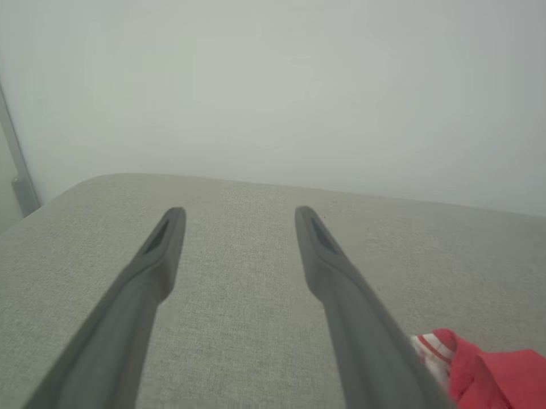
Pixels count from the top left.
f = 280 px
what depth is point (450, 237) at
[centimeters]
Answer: Close to 39 cm.
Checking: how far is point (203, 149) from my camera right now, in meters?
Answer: That's 0.64 m.
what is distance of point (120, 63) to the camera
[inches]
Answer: Around 22 in.
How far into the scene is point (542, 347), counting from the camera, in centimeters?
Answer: That's 25 cm.
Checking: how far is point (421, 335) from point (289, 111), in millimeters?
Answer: I'd say 468 mm.
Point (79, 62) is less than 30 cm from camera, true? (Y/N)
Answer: N
